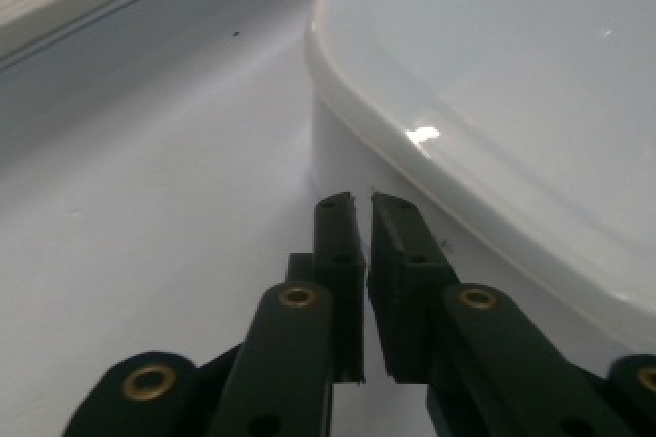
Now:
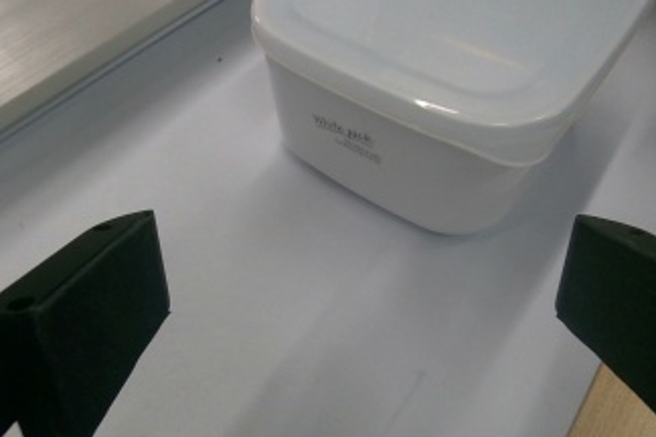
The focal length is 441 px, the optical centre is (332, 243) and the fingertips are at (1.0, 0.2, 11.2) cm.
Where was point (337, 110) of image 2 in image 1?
[407, 196]
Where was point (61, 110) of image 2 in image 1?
[17, 71]
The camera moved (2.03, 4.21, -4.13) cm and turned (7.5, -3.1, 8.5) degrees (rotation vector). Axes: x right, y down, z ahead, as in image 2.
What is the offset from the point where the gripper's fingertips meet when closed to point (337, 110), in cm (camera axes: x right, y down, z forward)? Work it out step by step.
Same point in image 1: (407, 196)
Lens distortion: small
Corrected for the turn = (407, 196) rotated by (-7.5, 3.1, -8.5) degrees = (428, 241)
Shift in y = 241 - 110 = 131 px
Pixels from centre = 241 - 243 = -2 px
Depth = (focal length · move down - pixels from centre · move ahead) / shift = (441 · 4.21 - (-2) · (-4.13)) / 131 = (1856.61 - 8.26) / 131 = 1848.35 / 131 = 14.1 cm
Right of the camera = (x - centre x) · depth / focal length = (337 - 332) · 14.1 / 441 = 0.2 cm
Down from the camera = (y - centre y) · depth / focal length = (110 - 243) · 14.1 / 441 = -4.3 cm
Offset = (right, down, depth) - fingertips = (0.2, -4.3, 14.1) - (1.0, 0.2, 11.2) = (-0.8, -4.5, 2.9) cm
Is that point where the fingertips would close? no
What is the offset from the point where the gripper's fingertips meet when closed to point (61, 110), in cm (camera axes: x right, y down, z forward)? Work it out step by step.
Same point in image 1: (17, 71)
Lens distortion: small
Corrected for the turn = (17, 71) rotated by (-7.5, 3.1, -8.5) degrees = (45, 182)
Shift in y = 182 - 110 = 72 px
Pixels from centre = 182 - 243 = -61 px
Depth = (focal length · move down - pixels from centre · move ahead) / shift = (441 · 4.21 - (-61) · (-4.13)) / 72 = (1856.61 - 251.93) / 72 = 1604.68 / 72 = 22.3 cm
Right of the camera = (x - centre x) · depth / focal length = (61 - 332) · 22.3 / 441 = -13.7 cm
Down from the camera = (y - centre y) · depth / focal length = (110 - 243) · 22.3 / 441 = -6.7 cm
Offset = (right, down, depth) - fingertips = (-13.7, -6.7, 22.3) - (1.0, 0.2, 11.2) = (-14.7, -6.9, 11.1) cm
Is that point where the fingertips would close? no
